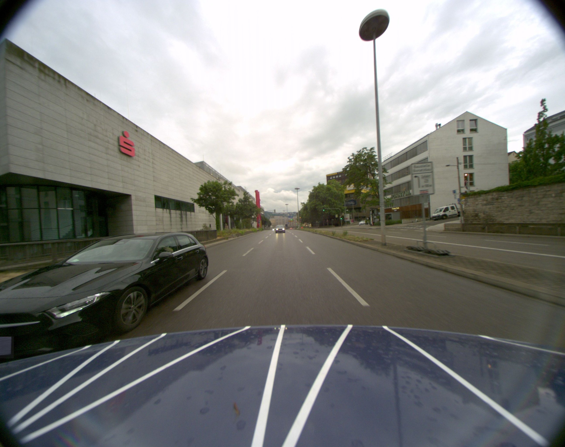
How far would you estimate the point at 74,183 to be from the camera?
46.6 feet

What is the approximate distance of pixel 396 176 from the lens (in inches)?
1928

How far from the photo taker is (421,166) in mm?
9305

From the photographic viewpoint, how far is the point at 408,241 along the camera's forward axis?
12691 millimetres

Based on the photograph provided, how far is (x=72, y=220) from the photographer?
16.5 m

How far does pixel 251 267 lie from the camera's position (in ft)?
24.7

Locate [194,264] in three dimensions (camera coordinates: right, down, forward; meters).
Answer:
(-2.32, 1.01, 5.17)

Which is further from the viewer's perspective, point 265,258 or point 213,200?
point 213,200

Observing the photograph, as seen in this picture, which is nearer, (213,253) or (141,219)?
(213,253)

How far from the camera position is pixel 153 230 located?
2244 cm

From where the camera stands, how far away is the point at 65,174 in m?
13.7

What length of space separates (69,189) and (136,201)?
4727mm

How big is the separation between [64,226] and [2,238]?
299 centimetres

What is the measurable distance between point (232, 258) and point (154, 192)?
19.1 metres

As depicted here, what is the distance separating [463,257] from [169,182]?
97.0ft

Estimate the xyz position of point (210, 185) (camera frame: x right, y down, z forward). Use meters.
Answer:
(-10.04, -5.46, 27.13)

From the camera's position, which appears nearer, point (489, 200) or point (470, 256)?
point (470, 256)

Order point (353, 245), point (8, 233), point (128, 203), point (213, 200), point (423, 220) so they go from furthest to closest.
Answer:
point (423, 220)
point (213, 200)
point (128, 203)
point (8, 233)
point (353, 245)

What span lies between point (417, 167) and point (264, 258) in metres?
8.34

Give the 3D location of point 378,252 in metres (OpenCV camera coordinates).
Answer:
(4.56, 1.27, 9.57)

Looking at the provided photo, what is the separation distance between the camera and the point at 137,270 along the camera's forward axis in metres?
3.31

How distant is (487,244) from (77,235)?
2747 centimetres

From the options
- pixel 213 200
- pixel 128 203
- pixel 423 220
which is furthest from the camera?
pixel 423 220
